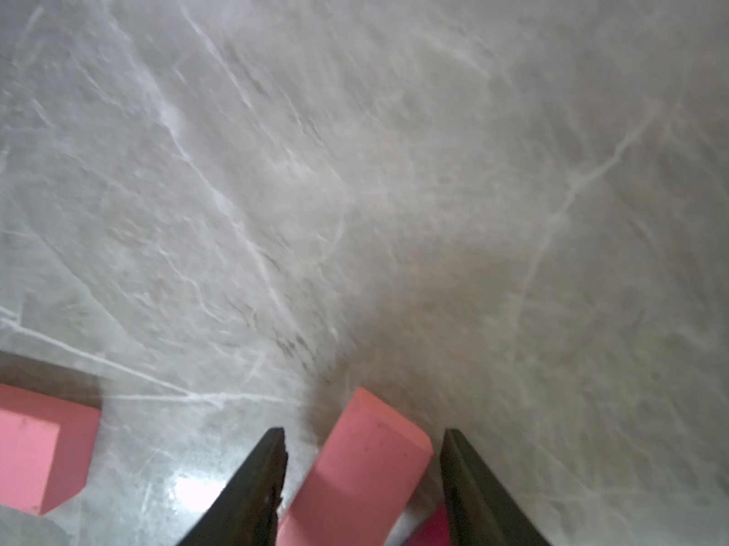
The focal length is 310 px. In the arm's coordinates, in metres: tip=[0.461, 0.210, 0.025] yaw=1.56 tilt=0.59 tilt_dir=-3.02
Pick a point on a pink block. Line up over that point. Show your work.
Pink block: pixel (377, 453)
Spot straight below the gripper: (365, 447)
Error right in the image ≈ 0.004 m
Error up in the image ≈ 0.000 m
Image right, in the arm's axes = (cos(yaw), sin(yaw)) = (cos(1.56), sin(1.56)) = (0.011, 1.000)
Image up, in the arm's axes = (-sin(yaw), cos(yaw)) = (-1.000, 0.011)
Move = error right * image right + error up * image up = 0.004 * (0.011, 1.000) + 0.000 * (-1.000, 0.011) = (0.000, 0.004) m
Target = tip + move = (0.461, 0.210) + (0.000, 0.004) = (0.461, 0.214) m
Length of the move = sqrt(0.000^2 + 0.004^2) = 0.004 m
Lined up before the move (within 0.02 m)? 0.004 < 0.02, so yes
